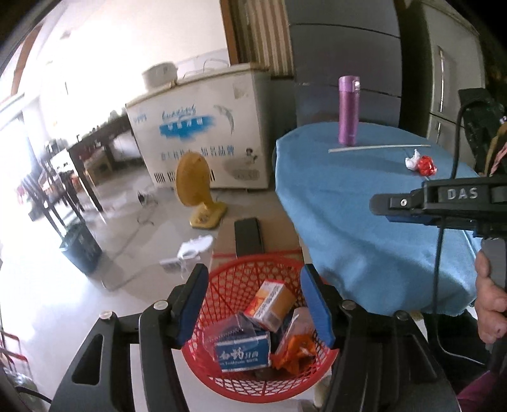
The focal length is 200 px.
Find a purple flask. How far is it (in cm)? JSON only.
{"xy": [348, 109], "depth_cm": 45.4}
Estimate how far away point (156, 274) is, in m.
1.00
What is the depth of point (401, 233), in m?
0.26
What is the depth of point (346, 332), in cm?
6.2
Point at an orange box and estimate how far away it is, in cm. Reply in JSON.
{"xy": [273, 304], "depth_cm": 28.8}
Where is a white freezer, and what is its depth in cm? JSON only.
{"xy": [202, 130], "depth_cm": 116.4}
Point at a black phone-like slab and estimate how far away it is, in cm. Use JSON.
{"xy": [249, 234], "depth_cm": 54.1}
